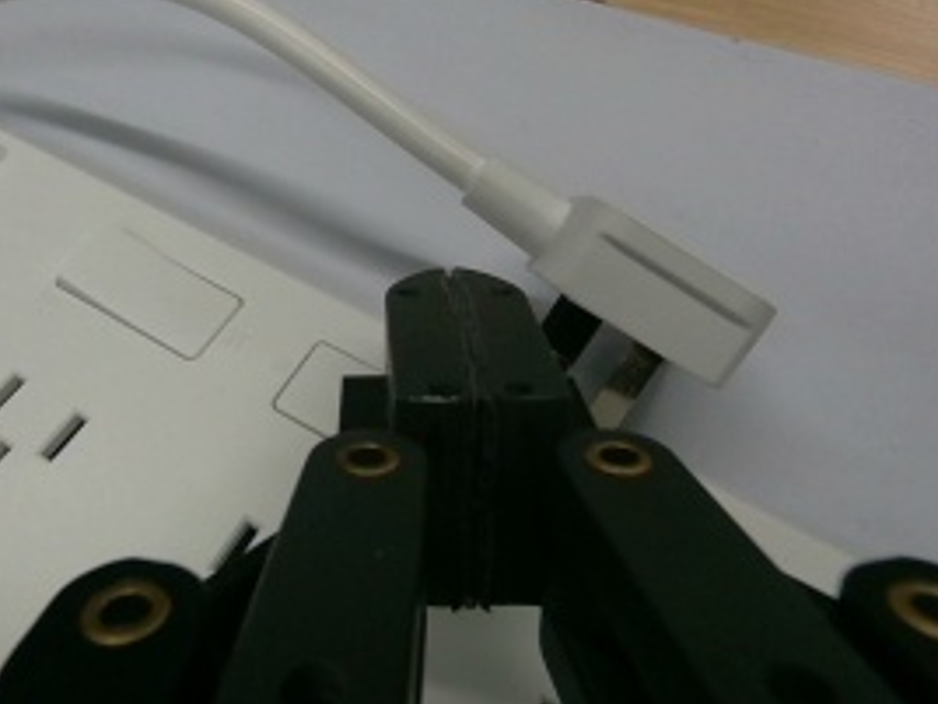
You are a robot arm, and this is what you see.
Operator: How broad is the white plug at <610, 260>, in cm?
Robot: About 1.5 cm.
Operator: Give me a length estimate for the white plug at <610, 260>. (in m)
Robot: 0.052 m, roughly.
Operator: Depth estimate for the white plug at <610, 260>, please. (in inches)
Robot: It's 4.7 in away.
